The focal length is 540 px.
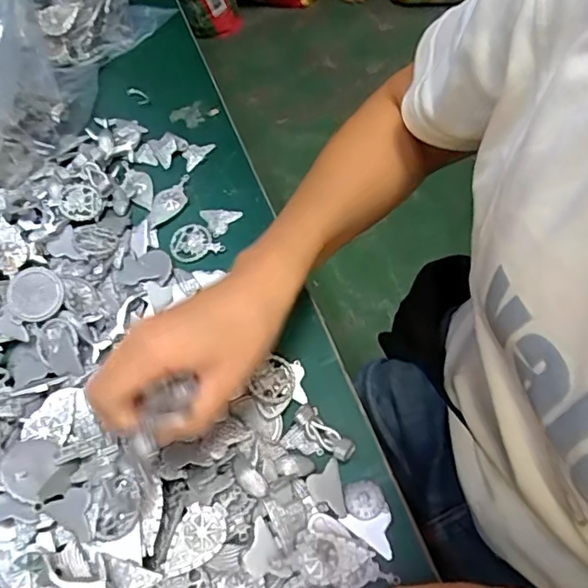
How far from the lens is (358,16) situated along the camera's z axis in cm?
170.3

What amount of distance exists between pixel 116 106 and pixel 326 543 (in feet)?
1.423

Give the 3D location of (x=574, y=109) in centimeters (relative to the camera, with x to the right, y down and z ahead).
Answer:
(12.5, -8.2, 23.6)

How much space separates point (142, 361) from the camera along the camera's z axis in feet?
0.934

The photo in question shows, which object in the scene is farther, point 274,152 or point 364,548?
point 274,152

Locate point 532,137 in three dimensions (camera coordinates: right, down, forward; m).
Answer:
(0.115, -0.076, 0.257)

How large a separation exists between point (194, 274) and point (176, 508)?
0.575 ft

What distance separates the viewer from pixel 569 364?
24.1 cm

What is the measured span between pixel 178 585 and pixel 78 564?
0.056 meters

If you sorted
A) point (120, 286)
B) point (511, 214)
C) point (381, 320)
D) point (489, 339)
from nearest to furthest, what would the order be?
point (511, 214)
point (489, 339)
point (120, 286)
point (381, 320)

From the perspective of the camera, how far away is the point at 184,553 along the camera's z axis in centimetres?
31.1

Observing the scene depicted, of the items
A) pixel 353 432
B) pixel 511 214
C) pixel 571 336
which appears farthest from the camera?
pixel 353 432

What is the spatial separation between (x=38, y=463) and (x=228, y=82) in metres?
1.498

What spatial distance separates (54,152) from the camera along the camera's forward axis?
0.498m

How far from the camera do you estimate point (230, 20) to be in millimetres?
1748

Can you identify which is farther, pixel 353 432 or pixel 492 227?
pixel 353 432

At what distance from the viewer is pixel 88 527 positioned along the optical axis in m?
0.316

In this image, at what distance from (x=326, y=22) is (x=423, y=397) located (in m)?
1.567

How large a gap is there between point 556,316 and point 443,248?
1022 mm

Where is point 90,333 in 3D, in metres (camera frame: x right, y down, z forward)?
(-0.148, 0.028, 0.399)

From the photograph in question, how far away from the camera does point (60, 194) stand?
0.464m

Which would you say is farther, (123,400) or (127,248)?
(127,248)

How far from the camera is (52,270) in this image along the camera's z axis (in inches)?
16.53
